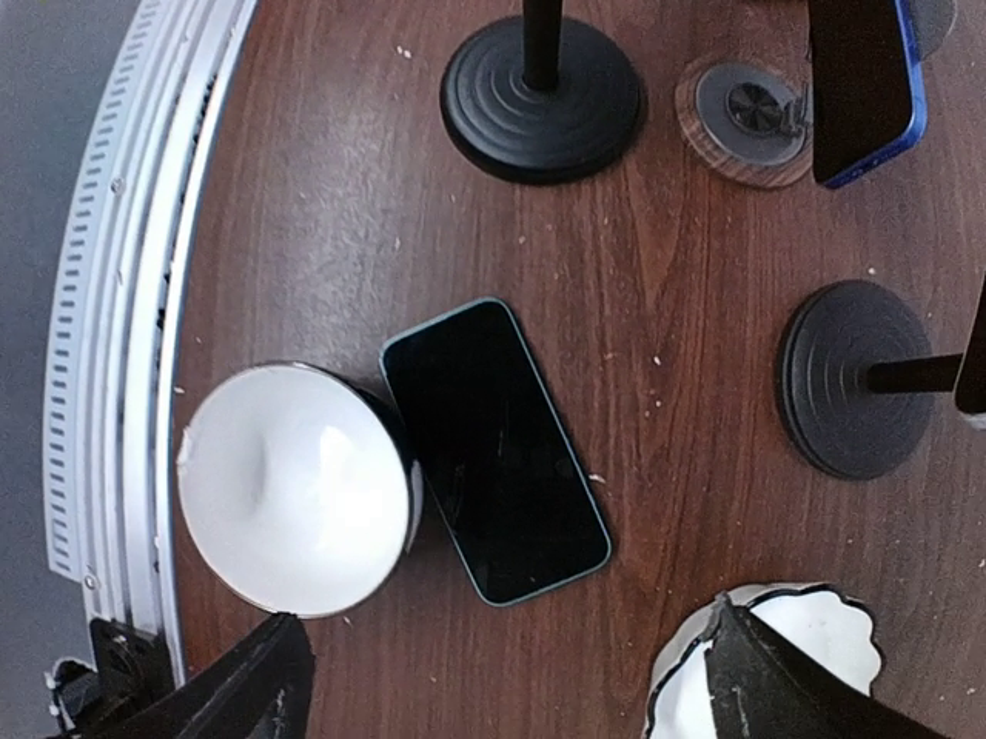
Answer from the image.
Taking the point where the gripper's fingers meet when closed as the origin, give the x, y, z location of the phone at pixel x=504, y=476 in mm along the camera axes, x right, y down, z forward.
[0, 0, 160]
